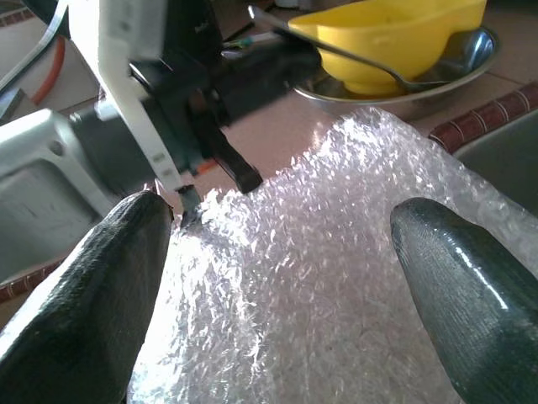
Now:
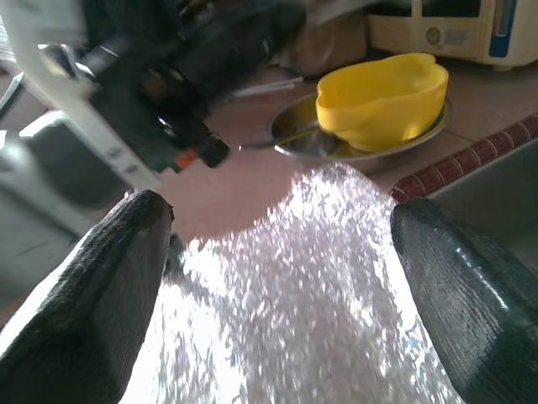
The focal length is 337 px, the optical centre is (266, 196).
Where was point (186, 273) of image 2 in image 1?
[204, 223]
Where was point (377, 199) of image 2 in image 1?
[416, 146]
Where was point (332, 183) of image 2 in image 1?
[366, 129]
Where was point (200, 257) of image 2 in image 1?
[219, 207]
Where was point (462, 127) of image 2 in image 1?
[510, 68]
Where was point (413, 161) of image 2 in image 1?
[451, 106]
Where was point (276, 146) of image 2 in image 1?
[297, 91]
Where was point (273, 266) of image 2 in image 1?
[299, 216]
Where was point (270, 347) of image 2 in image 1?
[297, 299]
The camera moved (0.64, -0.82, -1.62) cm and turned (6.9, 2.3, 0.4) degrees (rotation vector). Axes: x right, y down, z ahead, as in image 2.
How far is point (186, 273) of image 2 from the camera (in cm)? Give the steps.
Match in image 1: (204, 223)
Lens distortion: small
Corrected for the turn = (204, 223) rotated by (-6.9, -2.3, -0.4) degrees = (189, 265)
Parallax in y = 265 - 273 = -8 px, too small to triangulate
Depth: about 21.5 cm
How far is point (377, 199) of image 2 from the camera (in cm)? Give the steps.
Match in image 1: (416, 146)
Lens distortion: small
Corrected for the turn = (416, 146) rotated by (-6.9, -2.3, -0.4) degrees = (398, 186)
Parallax in x = 398 - 377 = 21 px
Pixels from centre = 398 - 266 = 132 px
Depth = (focal length * move right - pixels from centre * move ahead) / parallax = (337 * 0.64 - 132 * (-1.62)) / 21 = (215.68 - (-213.84)) / 21 = 429.52 / 21 = 20.5 cm
